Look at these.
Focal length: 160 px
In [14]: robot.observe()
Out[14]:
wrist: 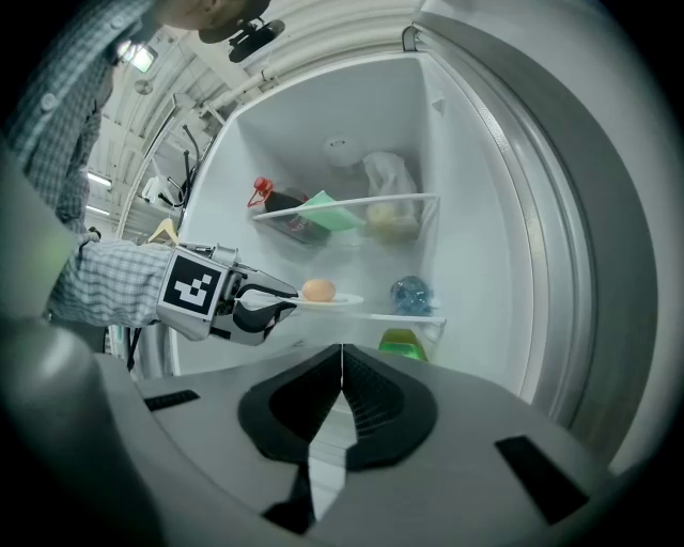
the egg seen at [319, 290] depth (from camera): 0.265 metres
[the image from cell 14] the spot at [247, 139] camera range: 0.310 metres
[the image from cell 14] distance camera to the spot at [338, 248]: 0.591 metres
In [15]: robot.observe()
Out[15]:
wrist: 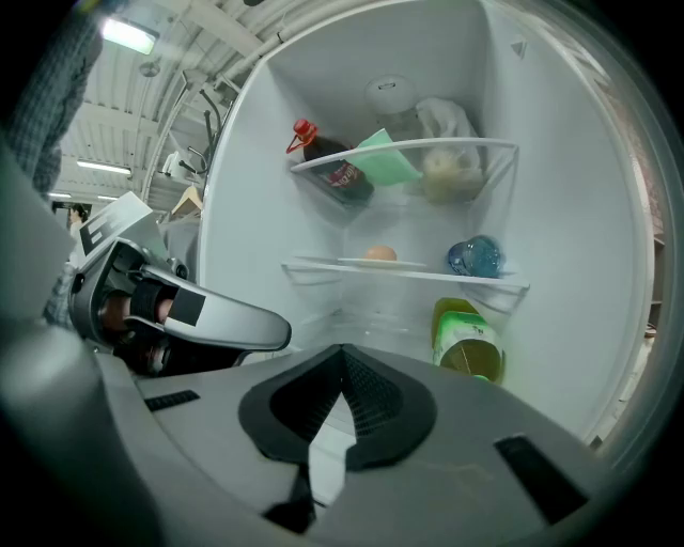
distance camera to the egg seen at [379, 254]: 0.263 metres
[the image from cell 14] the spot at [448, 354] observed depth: 0.196 metres
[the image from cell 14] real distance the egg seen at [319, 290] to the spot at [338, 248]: 0.346 metres
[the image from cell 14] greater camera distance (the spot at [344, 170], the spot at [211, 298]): the spot at [344, 170]
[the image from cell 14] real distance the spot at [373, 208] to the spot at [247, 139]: 0.371 metres
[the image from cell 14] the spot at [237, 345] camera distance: 0.321 metres
